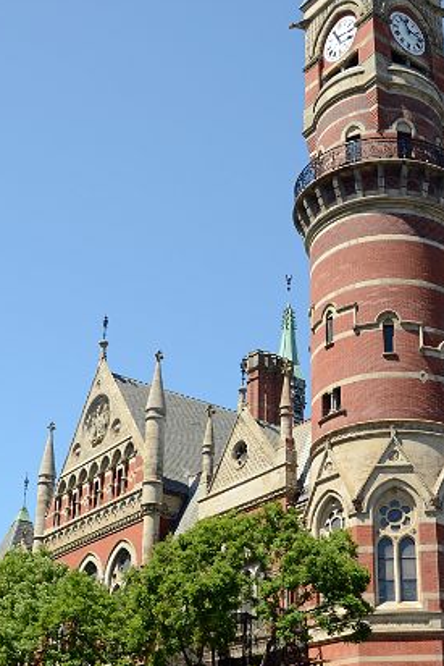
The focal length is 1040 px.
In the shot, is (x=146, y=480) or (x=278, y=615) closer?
(x=278, y=615)

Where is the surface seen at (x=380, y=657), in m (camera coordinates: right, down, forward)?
(5.32, 10.87, 34.14)

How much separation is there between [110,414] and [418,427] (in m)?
21.3

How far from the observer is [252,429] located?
4339 cm

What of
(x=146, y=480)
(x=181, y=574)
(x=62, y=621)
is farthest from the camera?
(x=146, y=480)

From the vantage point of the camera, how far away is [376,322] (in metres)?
39.7

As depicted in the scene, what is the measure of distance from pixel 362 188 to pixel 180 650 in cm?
1957

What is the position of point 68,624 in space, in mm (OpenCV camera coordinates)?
(-5764, 10924, 38542)

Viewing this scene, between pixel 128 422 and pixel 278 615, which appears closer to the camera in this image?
pixel 278 615

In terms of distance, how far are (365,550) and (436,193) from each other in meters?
15.0

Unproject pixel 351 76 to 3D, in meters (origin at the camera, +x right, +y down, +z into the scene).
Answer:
(5.43, -10.65, 44.72)

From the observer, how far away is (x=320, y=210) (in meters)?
43.5

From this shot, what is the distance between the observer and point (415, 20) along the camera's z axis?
47068 mm

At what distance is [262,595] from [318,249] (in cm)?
1700

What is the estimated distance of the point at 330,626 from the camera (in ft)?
104

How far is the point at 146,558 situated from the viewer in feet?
154

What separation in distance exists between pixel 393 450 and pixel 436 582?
499 centimetres

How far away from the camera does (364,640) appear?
32933 millimetres

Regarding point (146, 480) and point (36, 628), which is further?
point (146, 480)

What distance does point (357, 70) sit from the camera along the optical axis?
44.5 metres

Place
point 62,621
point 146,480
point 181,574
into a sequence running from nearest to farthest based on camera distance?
point 181,574 < point 62,621 < point 146,480

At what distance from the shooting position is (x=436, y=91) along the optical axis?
45.4m

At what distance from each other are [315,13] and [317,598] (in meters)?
27.1
